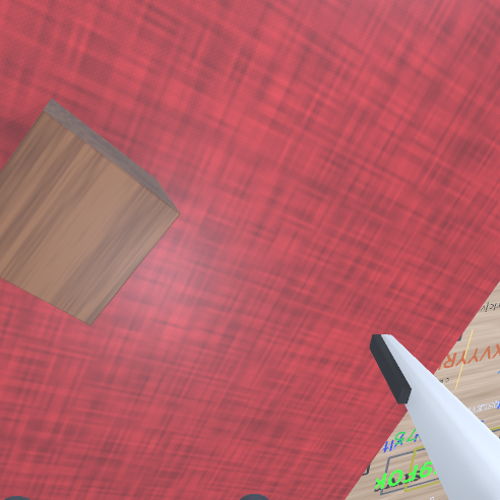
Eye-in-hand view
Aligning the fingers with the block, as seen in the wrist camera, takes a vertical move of 2 cm up.
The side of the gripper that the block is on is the left.
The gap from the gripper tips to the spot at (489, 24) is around 21 cm.
